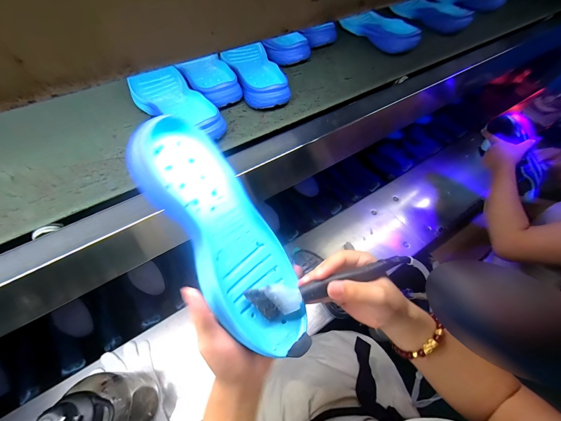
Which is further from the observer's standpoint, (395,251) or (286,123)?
(395,251)

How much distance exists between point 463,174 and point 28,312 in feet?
4.46

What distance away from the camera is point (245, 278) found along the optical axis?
249 mm

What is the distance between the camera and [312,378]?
0.40m

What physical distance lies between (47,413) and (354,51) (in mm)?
848

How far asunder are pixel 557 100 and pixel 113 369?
6.896 feet

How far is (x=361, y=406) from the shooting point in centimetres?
36.7

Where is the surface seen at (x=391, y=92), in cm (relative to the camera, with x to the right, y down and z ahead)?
(21.1, -22.3, 47.1)

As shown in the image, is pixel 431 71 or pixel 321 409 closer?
pixel 321 409

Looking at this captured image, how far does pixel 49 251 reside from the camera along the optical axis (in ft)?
0.93

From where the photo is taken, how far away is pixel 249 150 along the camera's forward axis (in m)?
0.37

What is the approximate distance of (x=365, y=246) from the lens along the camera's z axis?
76.5 centimetres

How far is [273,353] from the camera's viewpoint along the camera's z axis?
22.3 centimetres

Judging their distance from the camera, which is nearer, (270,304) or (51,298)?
(270,304)

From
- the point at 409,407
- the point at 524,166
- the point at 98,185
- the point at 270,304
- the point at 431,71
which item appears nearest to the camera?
the point at 270,304

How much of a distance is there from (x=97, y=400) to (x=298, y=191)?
0.69 meters

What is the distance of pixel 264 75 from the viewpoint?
1.511 ft

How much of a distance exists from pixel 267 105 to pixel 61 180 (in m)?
0.32

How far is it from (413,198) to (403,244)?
0.21 meters

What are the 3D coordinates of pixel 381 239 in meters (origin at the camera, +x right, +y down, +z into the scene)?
(0.318, 0.091, 0.781)

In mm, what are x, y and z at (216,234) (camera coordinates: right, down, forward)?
(-63, 23, 242)

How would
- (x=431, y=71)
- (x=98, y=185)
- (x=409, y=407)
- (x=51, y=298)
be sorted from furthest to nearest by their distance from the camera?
(x=431, y=71)
(x=51, y=298)
(x=409, y=407)
(x=98, y=185)

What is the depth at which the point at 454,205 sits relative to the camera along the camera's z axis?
94.4 centimetres
